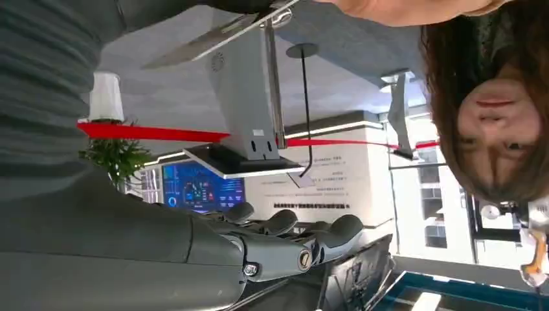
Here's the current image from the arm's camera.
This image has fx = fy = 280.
How far is point column 100, row 155 from where the picture was taken, in m? Maybe 2.51 m.
Guess how far point column 100, row 148 is from the lens. Use m. 2.53 m or so.
What distance is there between point column 100, row 155 and point column 100, row 148, in m? Around 0.06 m, point to point.
